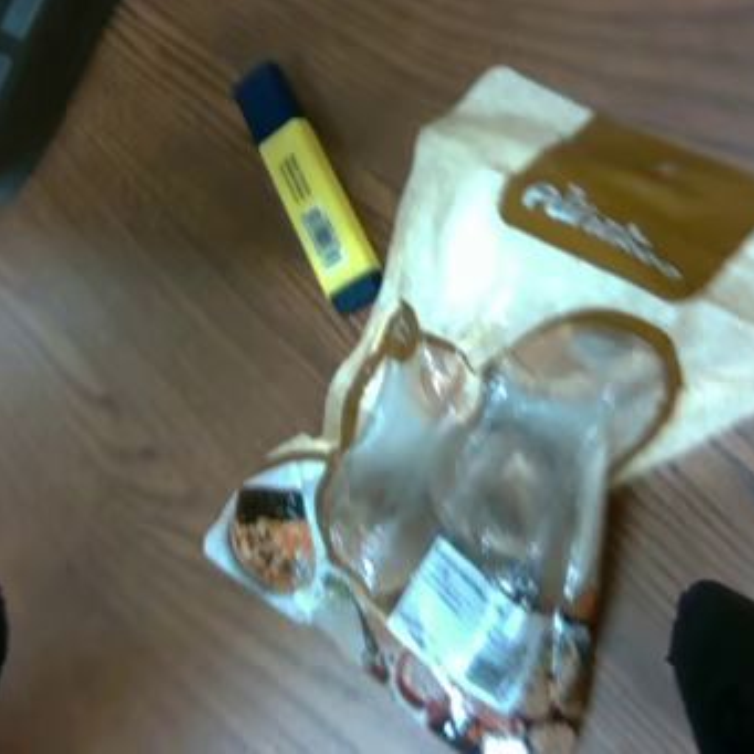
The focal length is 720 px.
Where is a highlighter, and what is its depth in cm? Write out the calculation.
Position in the image: (337, 246)
Endpoints: (283, 200), (333, 175)
Span in pixels = √((333 - 283)² + (200 - 175)²) = 56 px
Physical span ≈ 2.3 cm
Distance from the camera = focal length · physical span / span in pixels = 720 · 2.3 / 56 = 29.6 cm
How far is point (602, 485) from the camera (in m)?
0.229
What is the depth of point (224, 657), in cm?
31.3
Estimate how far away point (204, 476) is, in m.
0.326
